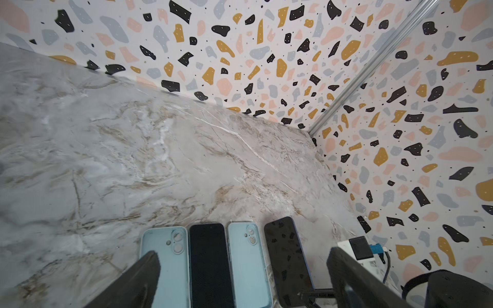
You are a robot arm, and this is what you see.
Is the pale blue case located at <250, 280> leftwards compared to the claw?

No

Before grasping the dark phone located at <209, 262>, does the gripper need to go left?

Yes

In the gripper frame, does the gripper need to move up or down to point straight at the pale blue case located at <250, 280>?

Down

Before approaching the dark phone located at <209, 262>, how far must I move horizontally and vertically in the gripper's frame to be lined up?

5.8 cm to the left, 20.2 cm down

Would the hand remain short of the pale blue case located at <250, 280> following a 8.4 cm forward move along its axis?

Yes

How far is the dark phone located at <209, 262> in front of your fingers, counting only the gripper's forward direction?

14.2 cm

